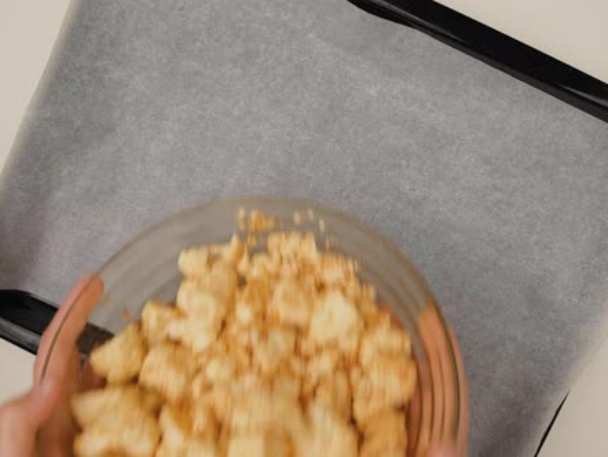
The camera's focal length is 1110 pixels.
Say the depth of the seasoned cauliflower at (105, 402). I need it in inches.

Close to 25.1 inches.

